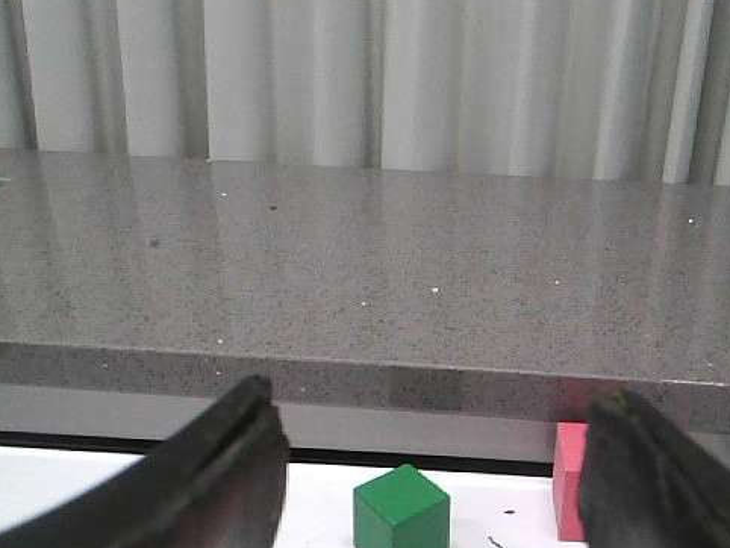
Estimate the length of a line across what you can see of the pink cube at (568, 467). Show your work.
Actual size: about 8.2 cm
Endpoints: (567, 539), (570, 423)
Apparent size = sqrt((570 - 567)^2 + (539 - 423)^2) = 116 px
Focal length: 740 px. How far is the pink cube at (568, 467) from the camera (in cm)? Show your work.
Distance from the camera = focal length * actual size / apparent size = 740 * 8.2 / 116 = 52.3 cm
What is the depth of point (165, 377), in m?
0.60
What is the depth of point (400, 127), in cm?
116.0
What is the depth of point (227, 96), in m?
1.16
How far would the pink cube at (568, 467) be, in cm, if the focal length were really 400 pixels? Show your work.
Distance from the camera = focal length * actual size / apparent size = 400 * 8.2 / 116 = 28.3 cm
